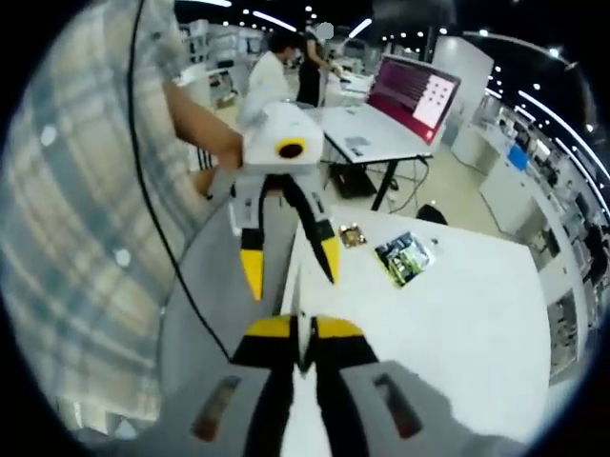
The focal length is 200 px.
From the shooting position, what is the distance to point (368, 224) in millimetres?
504

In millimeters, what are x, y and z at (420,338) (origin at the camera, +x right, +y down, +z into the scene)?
(241, 233, 318)

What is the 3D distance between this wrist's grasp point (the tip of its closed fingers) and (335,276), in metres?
0.076

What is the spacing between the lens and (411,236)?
48.6 cm

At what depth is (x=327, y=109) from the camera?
588 mm

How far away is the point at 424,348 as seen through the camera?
302mm

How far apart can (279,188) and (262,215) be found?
49 mm

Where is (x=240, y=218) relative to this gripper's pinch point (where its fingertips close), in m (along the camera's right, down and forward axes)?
(-0.073, -0.064, 0.056)

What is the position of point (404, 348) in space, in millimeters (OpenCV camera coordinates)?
(197, 243, 306)

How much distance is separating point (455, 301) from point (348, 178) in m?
1.488

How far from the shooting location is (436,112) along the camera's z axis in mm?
369

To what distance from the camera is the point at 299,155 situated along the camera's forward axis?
0.574 feet

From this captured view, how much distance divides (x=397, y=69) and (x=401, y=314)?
0.690m

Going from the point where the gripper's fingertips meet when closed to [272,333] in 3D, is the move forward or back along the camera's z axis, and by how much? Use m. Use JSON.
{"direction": "back", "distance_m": 0.041}

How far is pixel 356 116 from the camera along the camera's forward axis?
0.540 metres

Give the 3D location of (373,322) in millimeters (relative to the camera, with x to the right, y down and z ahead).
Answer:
(133, 187, 344)

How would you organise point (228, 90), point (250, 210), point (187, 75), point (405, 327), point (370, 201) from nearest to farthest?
point (250, 210), point (405, 327), point (370, 201), point (187, 75), point (228, 90)

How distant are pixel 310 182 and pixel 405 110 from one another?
0.475 meters

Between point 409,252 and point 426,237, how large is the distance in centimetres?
9.7

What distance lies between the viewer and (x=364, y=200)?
162.8 centimetres

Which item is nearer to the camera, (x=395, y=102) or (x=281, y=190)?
(x=281, y=190)

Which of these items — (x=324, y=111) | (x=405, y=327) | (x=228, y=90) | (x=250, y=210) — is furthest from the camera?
(x=228, y=90)

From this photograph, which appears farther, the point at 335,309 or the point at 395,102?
the point at 395,102

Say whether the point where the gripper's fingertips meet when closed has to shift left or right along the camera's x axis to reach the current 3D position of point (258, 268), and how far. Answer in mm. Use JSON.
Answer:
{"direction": "left", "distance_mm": 53}

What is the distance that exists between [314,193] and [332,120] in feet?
1.352

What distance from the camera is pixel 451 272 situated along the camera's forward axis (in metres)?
0.422

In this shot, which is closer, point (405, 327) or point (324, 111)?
point (405, 327)
